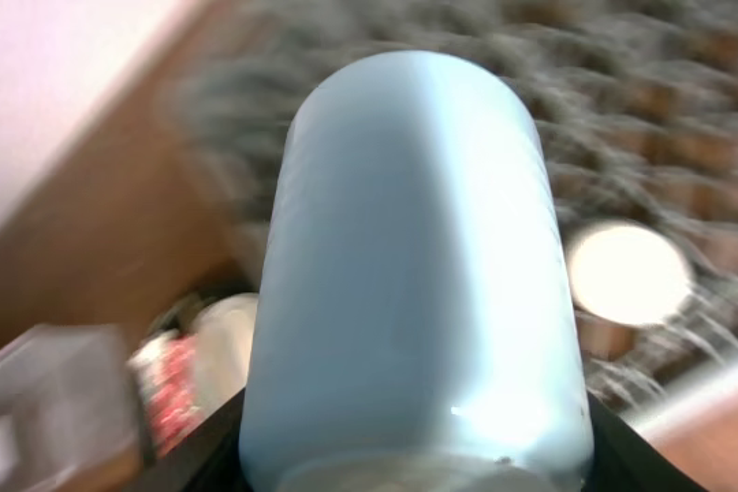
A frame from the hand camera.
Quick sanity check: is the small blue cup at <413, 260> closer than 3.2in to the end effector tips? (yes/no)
yes

